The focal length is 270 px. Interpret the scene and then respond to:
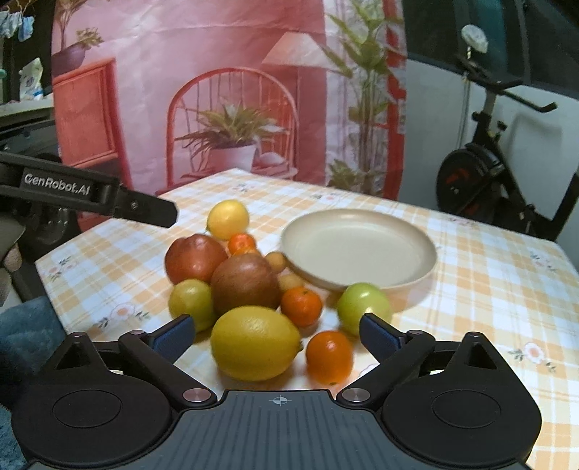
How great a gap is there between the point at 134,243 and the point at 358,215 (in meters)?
0.355

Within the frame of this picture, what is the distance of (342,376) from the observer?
6.81 inches

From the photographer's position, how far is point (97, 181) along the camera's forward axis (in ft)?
0.343

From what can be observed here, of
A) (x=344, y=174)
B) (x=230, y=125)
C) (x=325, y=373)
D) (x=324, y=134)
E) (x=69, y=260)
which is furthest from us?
(x=344, y=174)

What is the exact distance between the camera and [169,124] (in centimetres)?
66.5

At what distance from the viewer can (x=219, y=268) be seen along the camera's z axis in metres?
0.235

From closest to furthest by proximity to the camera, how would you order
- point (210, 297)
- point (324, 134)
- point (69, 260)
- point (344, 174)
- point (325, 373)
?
point (325, 373)
point (210, 297)
point (69, 260)
point (324, 134)
point (344, 174)

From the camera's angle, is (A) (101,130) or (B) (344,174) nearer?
(A) (101,130)

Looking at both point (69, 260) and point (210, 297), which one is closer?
point (210, 297)

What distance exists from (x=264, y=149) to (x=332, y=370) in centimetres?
75.9

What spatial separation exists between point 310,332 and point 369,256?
0.145 m

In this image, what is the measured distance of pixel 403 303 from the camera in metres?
0.255

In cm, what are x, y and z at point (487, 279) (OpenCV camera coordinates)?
(27.4, 3.5, 27.1)

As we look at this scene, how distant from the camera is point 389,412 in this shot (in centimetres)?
4.8

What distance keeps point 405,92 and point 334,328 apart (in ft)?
3.497

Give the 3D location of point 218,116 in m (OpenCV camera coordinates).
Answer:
(-0.170, -0.398, 0.706)

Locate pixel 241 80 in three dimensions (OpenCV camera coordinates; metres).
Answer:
(-0.103, -0.506, 0.670)

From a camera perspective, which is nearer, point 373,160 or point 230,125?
point 230,125

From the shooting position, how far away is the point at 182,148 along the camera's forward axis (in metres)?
0.715

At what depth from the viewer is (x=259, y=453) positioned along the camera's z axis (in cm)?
4.0

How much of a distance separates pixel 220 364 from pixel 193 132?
709mm

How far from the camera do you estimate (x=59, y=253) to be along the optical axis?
0.377 metres

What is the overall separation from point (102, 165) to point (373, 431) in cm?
83.6
